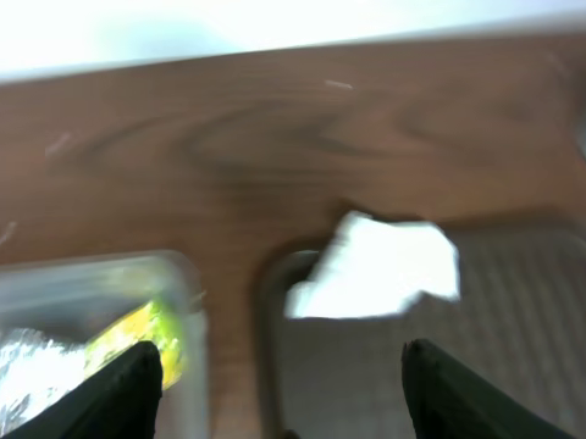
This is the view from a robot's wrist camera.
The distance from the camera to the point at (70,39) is 346 millimetres.
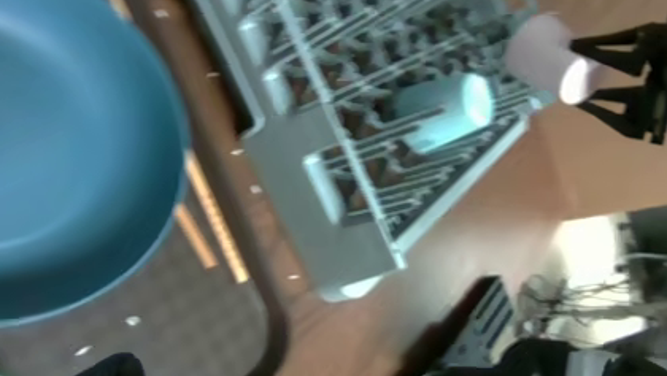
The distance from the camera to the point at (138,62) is 340 millimetres.
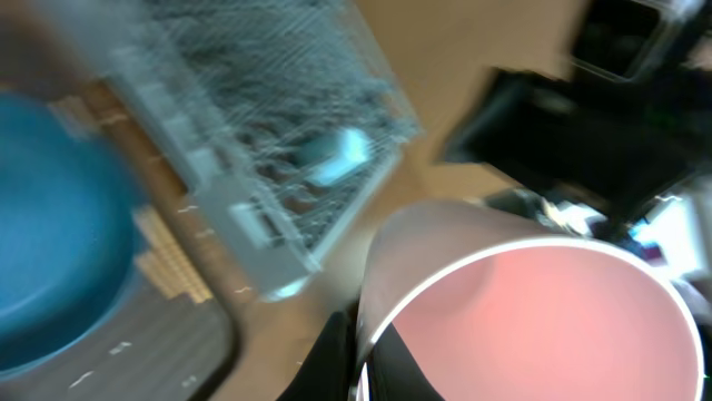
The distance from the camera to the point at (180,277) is 378 millimetres.
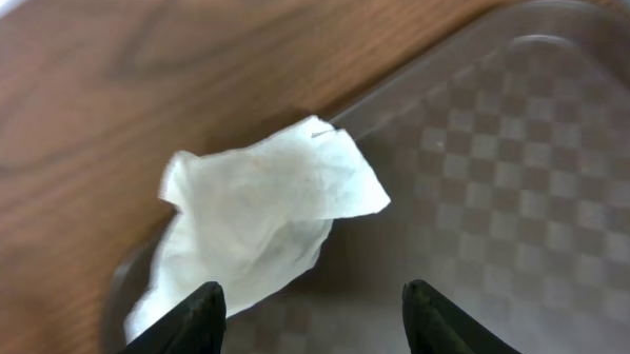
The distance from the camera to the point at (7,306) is 185 millimetres.
